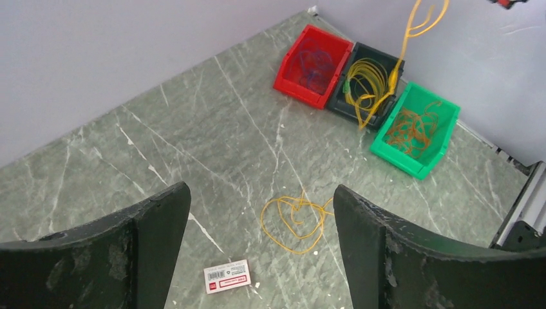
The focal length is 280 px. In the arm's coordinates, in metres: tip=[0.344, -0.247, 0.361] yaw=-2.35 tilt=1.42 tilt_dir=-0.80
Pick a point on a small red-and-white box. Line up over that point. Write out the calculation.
Small red-and-white box: pixel (228, 276)
Going straight down, the gripper lands at: (242, 274)
Gap right in the picture ~ -0.023 m
Gap up in the picture ~ -0.003 m
Picture right, in the arm's axes = (cos(yaw), sin(yaw)) = (cos(-2.35), sin(-2.35)) = (-0.703, -0.711)
Picture up, in the arm's axes = (-sin(yaw), cos(yaw)) = (0.711, -0.703)
Move = gap right * picture right + gap up * picture up = -0.023 * (-0.703, -0.711) + (-0.003) * (0.711, -0.703) = (0.014, 0.018) m
Target = tip + move = (0.344, -0.247) + (0.014, 0.018) = (0.358, -0.229) m
Distance to move = sqrt(0.014**2 + 0.018**2) = 0.023 m
Lined up already (within 0.02 m)? 0.023 >= 0.02, so no
